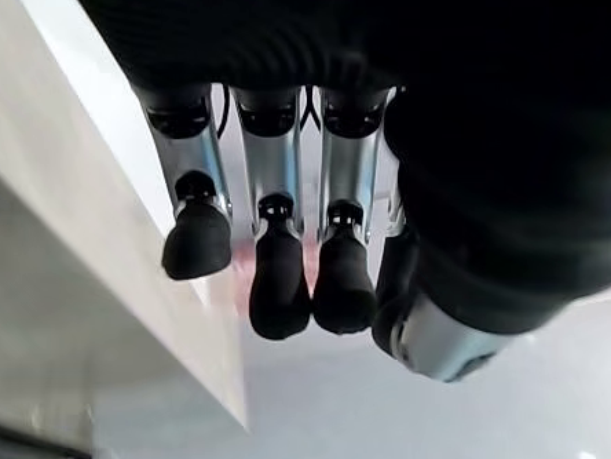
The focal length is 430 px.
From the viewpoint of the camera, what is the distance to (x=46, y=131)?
16.7 centimetres

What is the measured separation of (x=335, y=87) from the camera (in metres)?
0.075

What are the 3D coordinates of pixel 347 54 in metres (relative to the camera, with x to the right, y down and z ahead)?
(0.006, -0.025, 0.065)

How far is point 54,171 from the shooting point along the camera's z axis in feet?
0.540

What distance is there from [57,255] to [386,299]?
0.125 m

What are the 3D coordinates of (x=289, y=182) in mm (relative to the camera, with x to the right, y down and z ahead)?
(-6, -16, 156)

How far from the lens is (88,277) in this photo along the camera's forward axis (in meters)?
0.181

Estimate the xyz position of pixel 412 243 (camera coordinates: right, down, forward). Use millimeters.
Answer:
(37, 5, 149)

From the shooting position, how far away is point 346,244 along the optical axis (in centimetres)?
15.1

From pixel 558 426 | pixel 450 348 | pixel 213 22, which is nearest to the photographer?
pixel 213 22

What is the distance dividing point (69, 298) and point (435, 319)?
0.159 meters

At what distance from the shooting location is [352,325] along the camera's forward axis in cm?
14.1

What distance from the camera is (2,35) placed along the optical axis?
15.3 cm

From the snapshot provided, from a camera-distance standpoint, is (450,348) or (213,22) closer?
(213,22)

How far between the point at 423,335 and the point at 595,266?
0.064 metres

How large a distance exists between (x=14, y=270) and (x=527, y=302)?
0.178 meters

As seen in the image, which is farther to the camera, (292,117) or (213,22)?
(292,117)

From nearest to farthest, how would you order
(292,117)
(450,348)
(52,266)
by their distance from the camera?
(450,348), (292,117), (52,266)

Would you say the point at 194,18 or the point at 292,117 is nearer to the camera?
the point at 194,18

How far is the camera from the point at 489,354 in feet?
0.396

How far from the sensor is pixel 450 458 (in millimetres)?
1052
